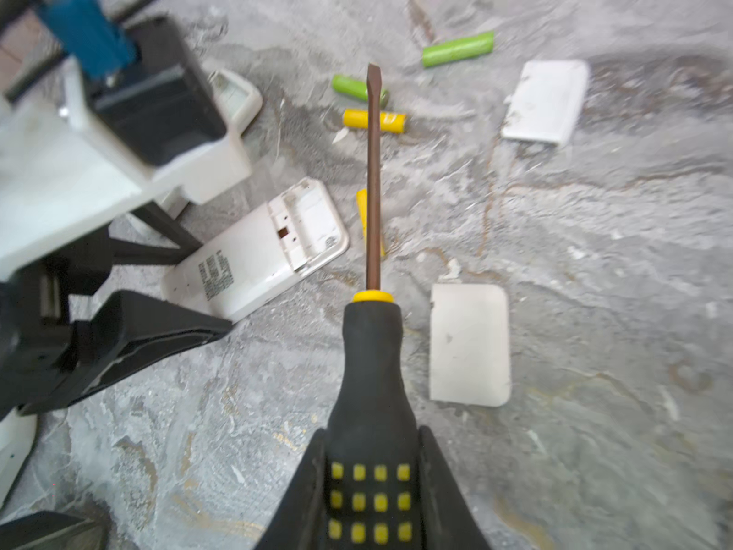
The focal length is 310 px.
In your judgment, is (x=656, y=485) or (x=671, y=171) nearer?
(x=656, y=485)

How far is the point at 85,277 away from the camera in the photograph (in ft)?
0.410

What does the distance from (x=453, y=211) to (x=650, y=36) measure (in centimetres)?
13.8

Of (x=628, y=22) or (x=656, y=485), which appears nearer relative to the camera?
(x=656, y=485)

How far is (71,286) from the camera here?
0.124 m

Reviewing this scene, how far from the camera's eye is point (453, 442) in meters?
0.149

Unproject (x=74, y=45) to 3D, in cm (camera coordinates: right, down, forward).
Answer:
(-7.8, -5.8, 8.2)

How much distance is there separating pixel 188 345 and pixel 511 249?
0.611ft

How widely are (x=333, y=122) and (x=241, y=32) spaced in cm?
14.5

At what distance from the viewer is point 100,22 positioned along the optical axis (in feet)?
0.268

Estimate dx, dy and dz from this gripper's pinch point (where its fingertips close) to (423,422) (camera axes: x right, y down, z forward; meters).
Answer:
(0.029, 0.021, 0.060)

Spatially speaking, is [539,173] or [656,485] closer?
[656,485]

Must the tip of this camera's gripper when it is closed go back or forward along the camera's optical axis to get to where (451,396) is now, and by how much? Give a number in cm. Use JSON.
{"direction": "forward", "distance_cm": 5.0}

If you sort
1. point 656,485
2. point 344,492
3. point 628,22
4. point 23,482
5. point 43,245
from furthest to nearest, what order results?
point 23,482
point 628,22
point 656,485
point 43,245
point 344,492

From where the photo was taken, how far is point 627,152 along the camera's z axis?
0.155m

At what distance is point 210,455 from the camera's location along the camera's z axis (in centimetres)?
18.5

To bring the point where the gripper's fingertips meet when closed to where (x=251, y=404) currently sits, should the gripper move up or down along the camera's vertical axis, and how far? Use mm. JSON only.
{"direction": "down", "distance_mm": 23}

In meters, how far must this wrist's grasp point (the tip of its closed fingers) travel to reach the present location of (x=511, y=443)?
0.085

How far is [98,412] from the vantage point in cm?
21.8

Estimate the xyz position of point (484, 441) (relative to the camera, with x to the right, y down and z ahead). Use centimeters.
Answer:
(5.6, 7.3, 14.5)

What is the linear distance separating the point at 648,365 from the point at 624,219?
2.52 inches

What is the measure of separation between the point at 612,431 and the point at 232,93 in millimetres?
306

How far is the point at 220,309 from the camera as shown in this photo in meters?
0.188

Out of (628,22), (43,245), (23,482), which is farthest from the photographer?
(23,482)

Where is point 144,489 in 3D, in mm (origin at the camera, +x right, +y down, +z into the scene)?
(-136, 124, 193)

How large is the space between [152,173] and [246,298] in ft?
0.303

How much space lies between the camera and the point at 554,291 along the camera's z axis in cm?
15.1
